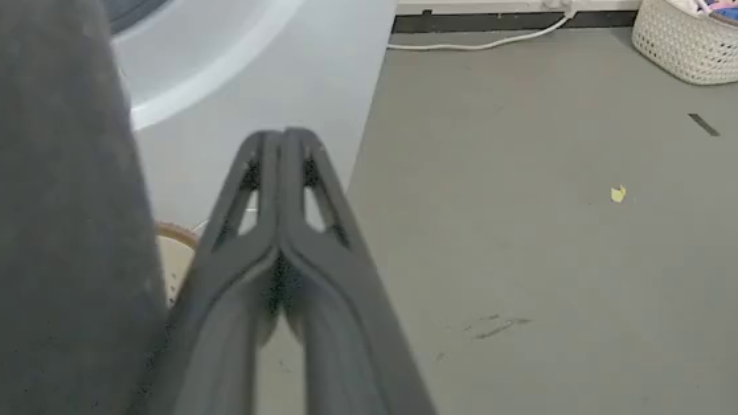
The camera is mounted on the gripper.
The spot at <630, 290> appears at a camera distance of 87 cm.
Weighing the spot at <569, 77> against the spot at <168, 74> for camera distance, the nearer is the spot at <168, 74>.
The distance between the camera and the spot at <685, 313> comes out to 86 cm.
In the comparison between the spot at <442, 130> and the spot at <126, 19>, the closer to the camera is the spot at <126, 19>.
